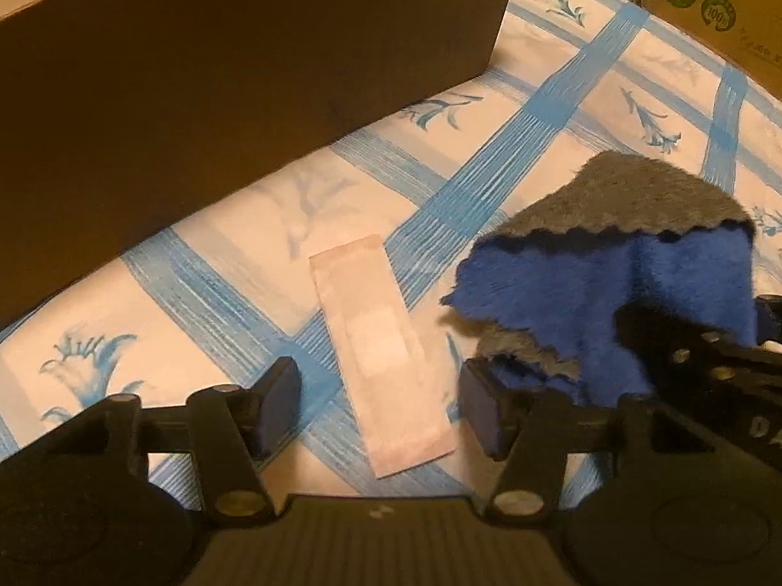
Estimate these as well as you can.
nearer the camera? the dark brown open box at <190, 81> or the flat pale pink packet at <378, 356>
the dark brown open box
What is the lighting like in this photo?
Warm and somewhat dim
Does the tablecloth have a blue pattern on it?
Yes, it has blue stripes and flowers.
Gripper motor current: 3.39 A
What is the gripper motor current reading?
3.39 A
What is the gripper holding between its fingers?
Nothing, it looks open
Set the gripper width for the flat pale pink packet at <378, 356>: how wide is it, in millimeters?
32 millimeters
